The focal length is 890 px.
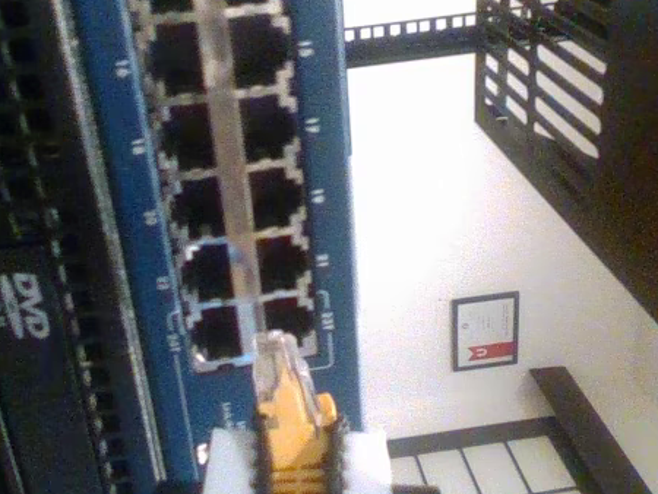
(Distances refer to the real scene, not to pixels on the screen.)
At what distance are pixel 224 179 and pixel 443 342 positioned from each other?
4.129m

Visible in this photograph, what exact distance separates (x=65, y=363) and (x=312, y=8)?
77 mm

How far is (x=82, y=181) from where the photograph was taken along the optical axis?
0.485 ft

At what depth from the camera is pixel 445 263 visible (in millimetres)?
3997

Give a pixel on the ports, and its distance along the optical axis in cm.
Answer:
[217, 143], 16.0 cm

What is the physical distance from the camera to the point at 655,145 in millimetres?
363

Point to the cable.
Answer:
(294, 456)

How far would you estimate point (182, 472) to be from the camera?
7.53 inches

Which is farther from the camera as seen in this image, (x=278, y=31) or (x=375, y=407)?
(x=375, y=407)

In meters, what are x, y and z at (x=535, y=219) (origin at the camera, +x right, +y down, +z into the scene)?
(0.919, -0.120, 3.992)

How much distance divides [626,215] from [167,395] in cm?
27.4

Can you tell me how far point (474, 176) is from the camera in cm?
380.9

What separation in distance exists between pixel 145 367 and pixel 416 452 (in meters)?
4.381

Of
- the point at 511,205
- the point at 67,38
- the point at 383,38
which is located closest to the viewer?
the point at 67,38

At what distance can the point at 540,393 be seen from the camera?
15.024 ft

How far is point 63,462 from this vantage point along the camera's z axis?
172mm

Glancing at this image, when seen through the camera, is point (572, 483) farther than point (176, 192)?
Yes

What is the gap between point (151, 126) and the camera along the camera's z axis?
156 millimetres

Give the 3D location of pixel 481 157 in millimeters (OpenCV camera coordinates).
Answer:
(643, -379, 3777)
